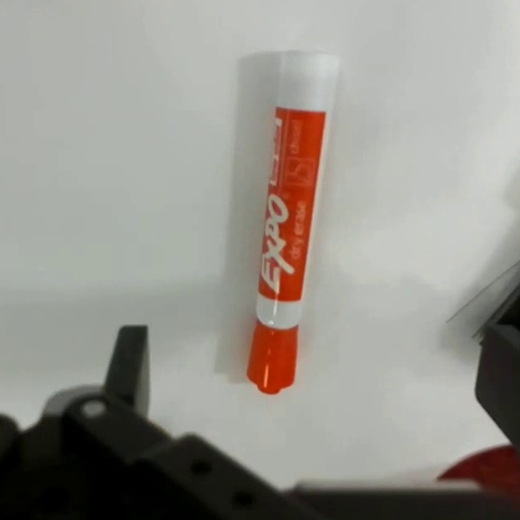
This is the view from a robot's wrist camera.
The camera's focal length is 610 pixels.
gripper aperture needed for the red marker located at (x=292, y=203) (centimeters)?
1.6 cm
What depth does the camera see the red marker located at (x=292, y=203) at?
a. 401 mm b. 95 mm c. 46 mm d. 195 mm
d. 195 mm
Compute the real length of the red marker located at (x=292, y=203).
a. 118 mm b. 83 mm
a. 118 mm
